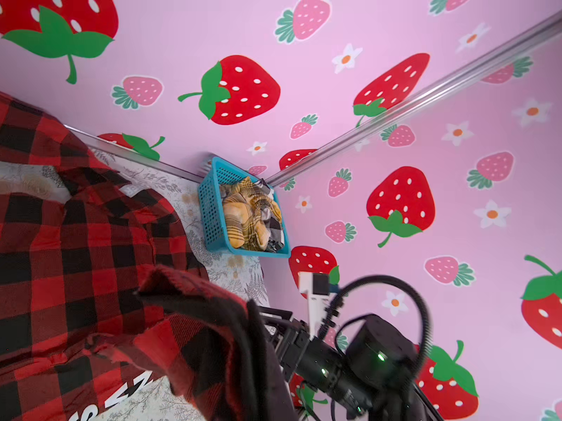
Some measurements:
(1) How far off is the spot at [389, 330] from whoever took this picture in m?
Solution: 0.305 m
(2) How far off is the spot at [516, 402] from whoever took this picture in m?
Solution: 0.549 m
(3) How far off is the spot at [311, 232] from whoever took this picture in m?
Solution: 0.804 m
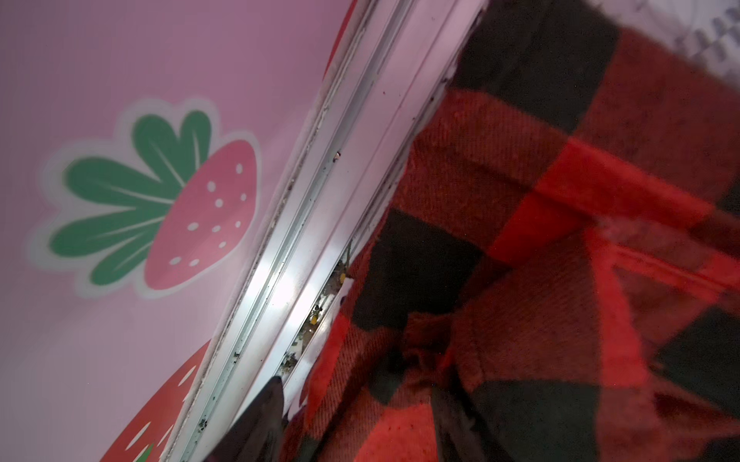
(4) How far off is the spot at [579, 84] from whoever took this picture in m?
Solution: 0.063 m
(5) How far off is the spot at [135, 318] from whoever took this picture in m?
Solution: 0.102 m
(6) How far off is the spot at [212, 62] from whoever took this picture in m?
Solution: 0.074 m
